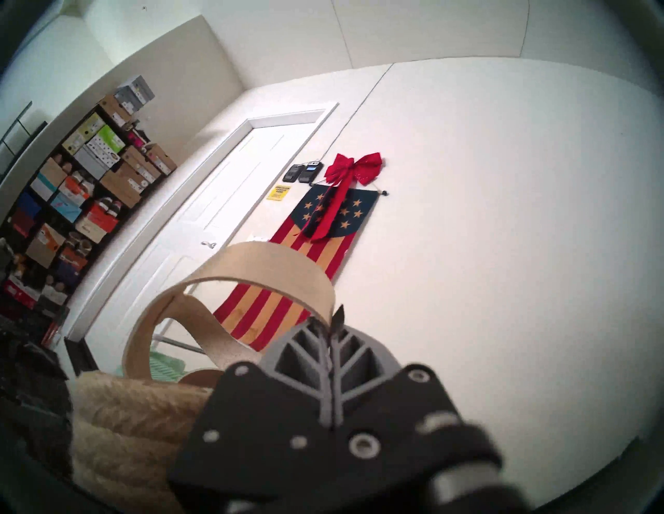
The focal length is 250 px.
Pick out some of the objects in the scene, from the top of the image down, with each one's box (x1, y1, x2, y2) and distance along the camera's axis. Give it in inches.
1. white door: [85, 124, 312, 372]; 57.5 in
2. red bow: [311, 153, 382, 241]; 43.1 in
3. american flag banner: [214, 185, 378, 351]; 33.1 in
4. yellow sign: [267, 185, 291, 201]; 48.1 in
5. green fabric: [115, 350, 186, 382]; 18.4 in

